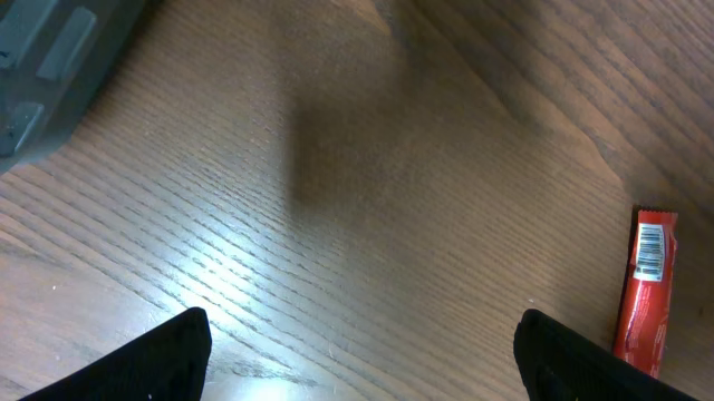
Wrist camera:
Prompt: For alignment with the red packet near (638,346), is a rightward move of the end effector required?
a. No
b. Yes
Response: b. Yes

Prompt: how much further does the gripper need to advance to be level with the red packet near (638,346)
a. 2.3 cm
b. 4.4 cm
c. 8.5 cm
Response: c. 8.5 cm

